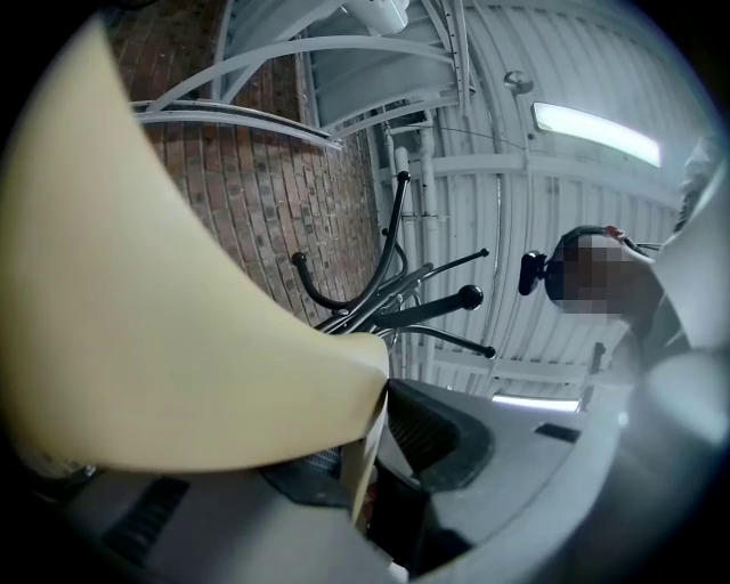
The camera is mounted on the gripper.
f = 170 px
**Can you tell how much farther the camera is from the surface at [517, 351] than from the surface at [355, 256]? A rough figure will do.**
approximately 0.4 m

